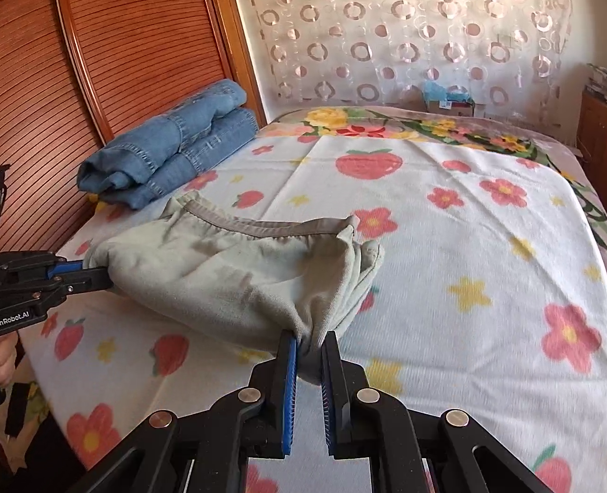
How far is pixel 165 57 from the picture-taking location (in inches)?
33.24

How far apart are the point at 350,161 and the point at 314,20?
75.42 inches

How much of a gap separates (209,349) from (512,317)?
214mm

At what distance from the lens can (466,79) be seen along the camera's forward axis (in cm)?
144.5

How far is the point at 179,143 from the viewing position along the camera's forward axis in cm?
35.5

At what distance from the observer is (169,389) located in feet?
0.542

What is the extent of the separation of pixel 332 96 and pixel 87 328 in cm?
216.7

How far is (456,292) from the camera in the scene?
7.33 inches

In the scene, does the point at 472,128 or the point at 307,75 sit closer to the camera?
the point at 472,128

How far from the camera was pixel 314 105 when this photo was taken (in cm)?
208.1

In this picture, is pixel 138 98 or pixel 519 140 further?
pixel 519 140

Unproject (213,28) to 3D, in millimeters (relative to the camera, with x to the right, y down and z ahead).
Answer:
(-403, -992, 991)

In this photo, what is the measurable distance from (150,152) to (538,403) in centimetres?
45.0

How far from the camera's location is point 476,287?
0.607 feet

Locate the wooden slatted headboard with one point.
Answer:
(52, 64)

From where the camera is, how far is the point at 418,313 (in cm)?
17.9

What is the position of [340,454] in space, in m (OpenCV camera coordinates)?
(0.010, 0.054, 0.062)

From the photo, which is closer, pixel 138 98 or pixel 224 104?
pixel 224 104
